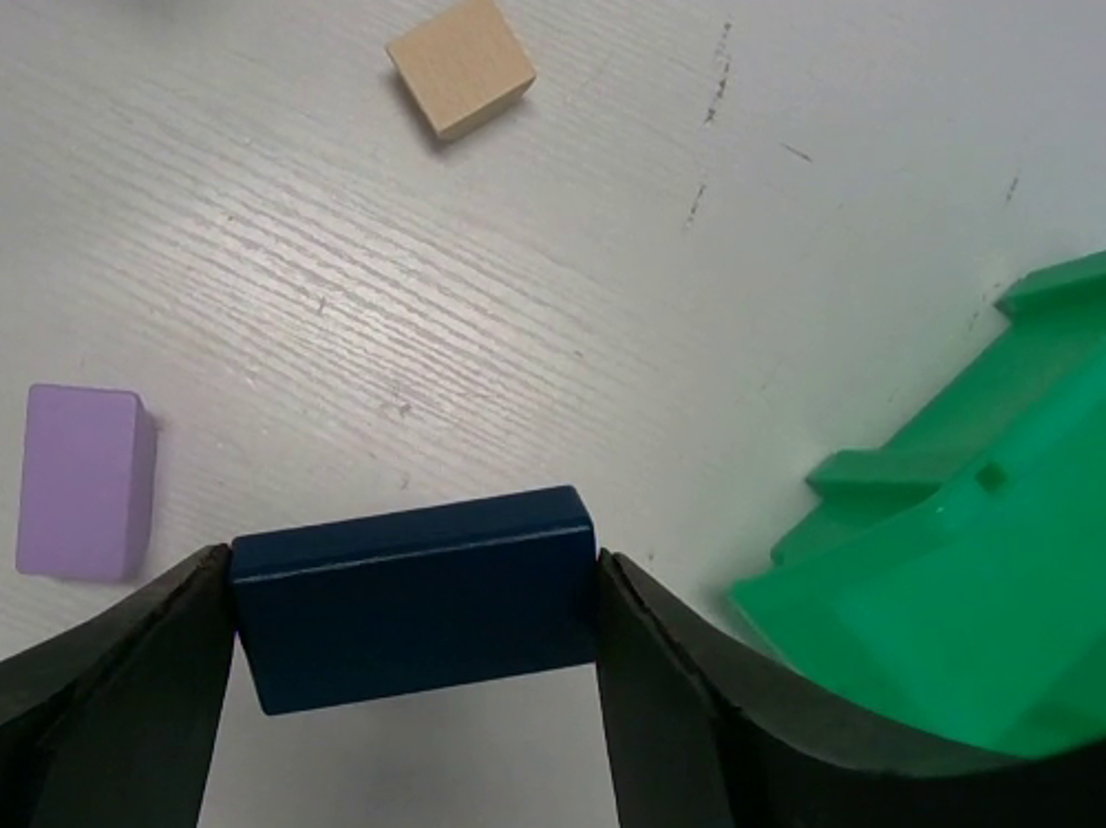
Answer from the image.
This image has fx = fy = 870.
### For someone standing across from the camera and looking straight back at it, is the lilac block near (84,482) to the right or left of the dark blue block near (413,599)? Return JSON.
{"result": "right"}

### If the photo is trimmed a little at a time from the top, which of the lilac block near (84,482) or the cream block near (460,62) gets cut off first? Return JSON.
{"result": "the cream block"}

### Using a heat-style depth colormap where near is light and far is dark, would the dark blue block near (413,599) or the lilac block near (84,482) be the darker patch? Answer the dark blue block near (413,599) or the lilac block near (84,482). Return JSON.
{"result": "the lilac block"}

### Which way, right or left, should the view swing so the shot moves off the lilac block near (84,482) and onto the dark blue block near (413,599)? Return JSON.
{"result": "right"}

